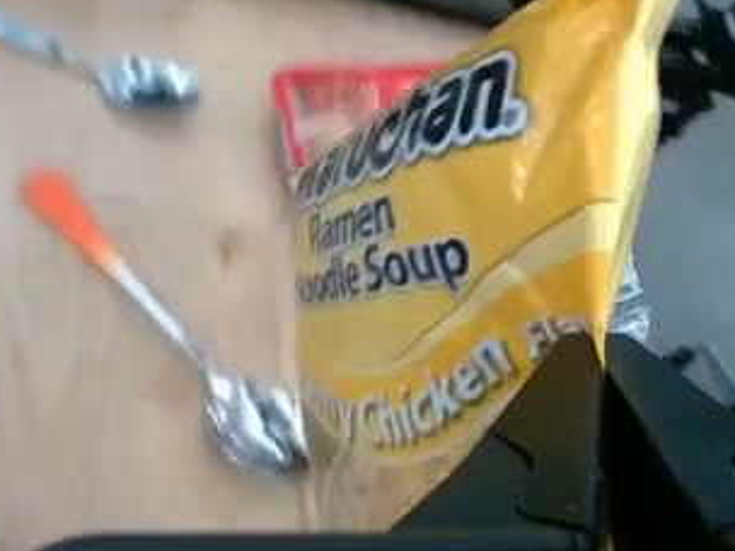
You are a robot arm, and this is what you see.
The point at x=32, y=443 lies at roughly 360 millimeters from the camera.
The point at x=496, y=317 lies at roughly 115 millimeters from the camera.
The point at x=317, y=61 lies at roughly 528 millimeters from the camera.
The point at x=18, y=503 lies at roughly 347 millimeters from the camera.
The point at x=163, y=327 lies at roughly 403 millimeters from the camera.
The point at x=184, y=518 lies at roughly 368 millimeters from the camera.
